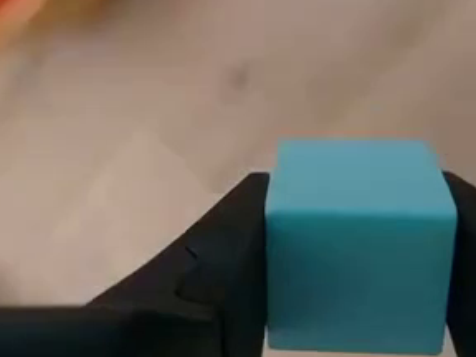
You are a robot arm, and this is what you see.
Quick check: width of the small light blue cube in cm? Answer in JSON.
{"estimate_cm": 3.0}
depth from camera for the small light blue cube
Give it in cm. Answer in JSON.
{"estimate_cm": 8.7}
